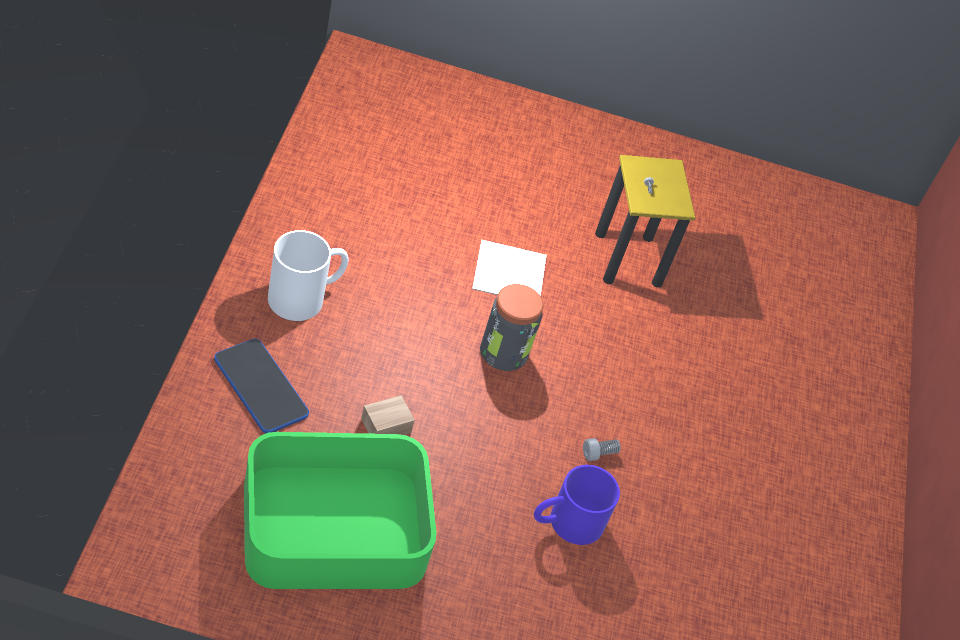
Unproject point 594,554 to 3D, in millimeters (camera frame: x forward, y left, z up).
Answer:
(2042, -154, -316)

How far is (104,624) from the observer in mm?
1194

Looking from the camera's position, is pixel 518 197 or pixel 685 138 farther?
pixel 685 138

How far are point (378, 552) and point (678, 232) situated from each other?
2.261 ft

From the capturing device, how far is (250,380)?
2106 mm

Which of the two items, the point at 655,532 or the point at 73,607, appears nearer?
the point at 73,607

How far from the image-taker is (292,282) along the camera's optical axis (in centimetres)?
213.7

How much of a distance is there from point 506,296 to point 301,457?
37.3 centimetres

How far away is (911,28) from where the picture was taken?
2375 millimetres

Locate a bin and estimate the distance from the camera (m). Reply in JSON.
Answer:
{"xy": [337, 511], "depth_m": 2.003}

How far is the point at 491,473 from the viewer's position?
209.4cm

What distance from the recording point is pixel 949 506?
2.012 meters

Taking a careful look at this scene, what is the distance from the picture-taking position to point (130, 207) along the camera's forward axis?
3.484 metres

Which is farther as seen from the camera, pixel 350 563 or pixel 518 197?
pixel 518 197

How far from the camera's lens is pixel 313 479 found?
2.028 meters

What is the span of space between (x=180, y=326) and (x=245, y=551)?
1437 mm

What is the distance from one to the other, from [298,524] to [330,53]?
947 millimetres

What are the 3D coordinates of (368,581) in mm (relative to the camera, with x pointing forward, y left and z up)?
(1927, 142, -333)

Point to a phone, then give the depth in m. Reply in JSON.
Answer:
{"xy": [261, 385], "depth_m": 2.104}
